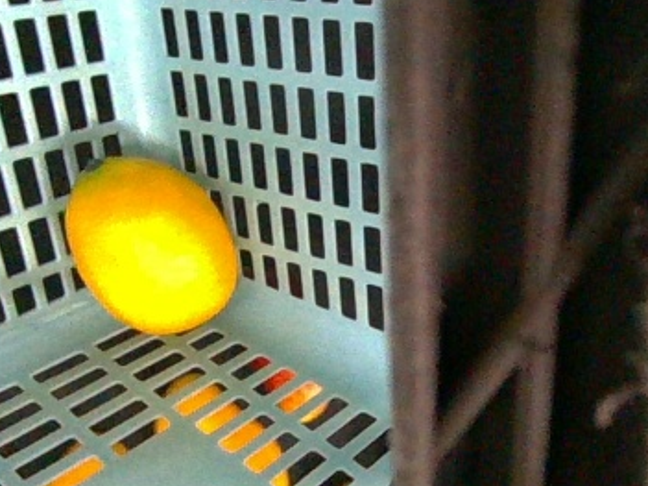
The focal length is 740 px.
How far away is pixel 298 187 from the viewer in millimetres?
293

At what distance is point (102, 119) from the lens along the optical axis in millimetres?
328

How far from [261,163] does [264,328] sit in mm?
73

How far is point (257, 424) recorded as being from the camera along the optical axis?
0.285 meters

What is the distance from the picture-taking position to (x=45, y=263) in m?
0.325

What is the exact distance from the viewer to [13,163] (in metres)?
0.307

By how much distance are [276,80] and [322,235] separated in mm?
62

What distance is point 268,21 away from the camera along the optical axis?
272 millimetres

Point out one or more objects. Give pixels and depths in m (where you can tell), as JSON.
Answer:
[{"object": "lemon", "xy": [152, 246], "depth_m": 0.292}, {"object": "handle", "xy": [558, 353]}]

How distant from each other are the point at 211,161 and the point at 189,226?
0.119 feet

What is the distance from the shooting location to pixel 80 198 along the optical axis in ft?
0.976

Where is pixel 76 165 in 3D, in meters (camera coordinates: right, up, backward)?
(-0.103, 0.033, -0.326)

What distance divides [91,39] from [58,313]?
117mm

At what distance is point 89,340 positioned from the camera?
0.329 m

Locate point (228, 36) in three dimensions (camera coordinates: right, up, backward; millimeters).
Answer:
(-36, 79, -288)
